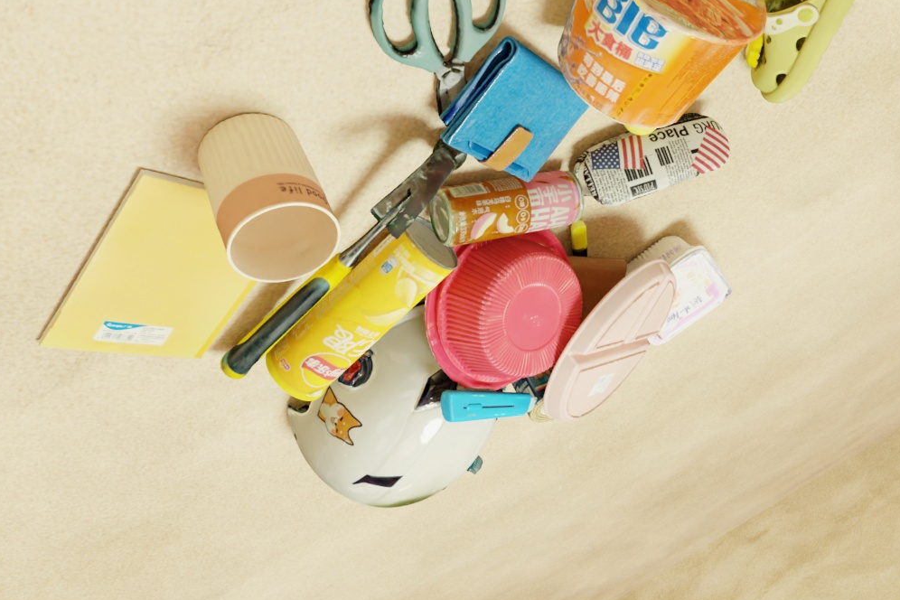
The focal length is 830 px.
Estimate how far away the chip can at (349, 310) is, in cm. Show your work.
Opposite edges: (280, 385), (437, 236)
True span parallel to the image plane ≈ 21.6 cm
Span in the image = √((437 − 280)² + (385 − 236)²) = 216 px
Distance = focal length × true span ÷ span in the image = 830 × 21.6 ÷ 216 = 83.0 cm
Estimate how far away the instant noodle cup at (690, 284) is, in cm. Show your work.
Opposite edges: (649, 341), (730, 287)
True span parallel to the image plane ≈ 12.9 cm
Span in the image = √((730 − 649)² + (341 − 287)²) = 97 px
Distance = focal length × true span ÷ span in the image = 830 × 12.9 ÷ 97 = 110.4 cm
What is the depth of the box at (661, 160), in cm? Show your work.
Opposite edges: (577, 183), (724, 131)
True span parallel to the image plane ≈ 16.0 cm
Span in the image = √((724 − 577)² + (183 − 131)²) = 156 px
Distance = focal length × true span ÷ span in the image = 830 × 16.0 ÷ 156 = 85.1 cm
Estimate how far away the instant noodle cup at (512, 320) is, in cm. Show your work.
Opposite edges: (500, 238), (500, 389)
True span parallel to the image plane ≈ 16.0 cm
Span in the image = 389 − 238 = 151 px
Distance = focal length × true span ÷ span in the image = 830 × 16.0 ÷ 151 = 87.9 cm
